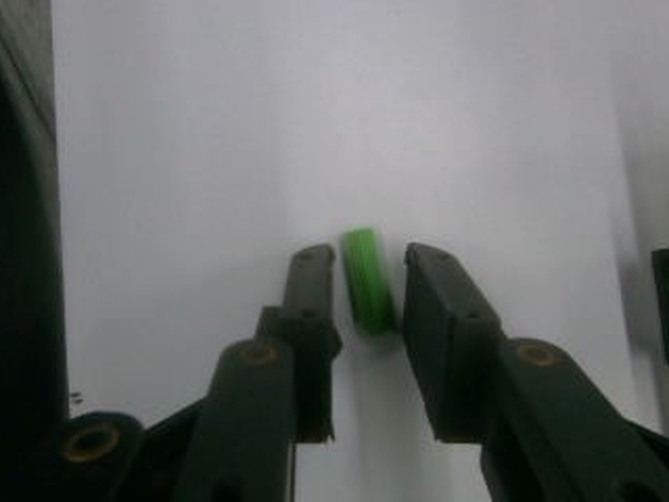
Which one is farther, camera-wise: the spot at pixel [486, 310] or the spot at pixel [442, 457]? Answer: The spot at pixel [442, 457].
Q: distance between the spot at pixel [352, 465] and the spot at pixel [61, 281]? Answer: It comes to 3.3 in.
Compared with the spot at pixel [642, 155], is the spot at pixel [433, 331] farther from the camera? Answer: No
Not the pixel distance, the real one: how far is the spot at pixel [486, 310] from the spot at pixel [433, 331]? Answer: That's roughly 0.4 in.
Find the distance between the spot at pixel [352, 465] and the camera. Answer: Depth: 4.3 in.
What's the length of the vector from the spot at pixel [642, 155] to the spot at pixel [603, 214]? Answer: Close to 0.7 in.
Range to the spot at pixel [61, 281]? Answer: 4.4 in, roughly.
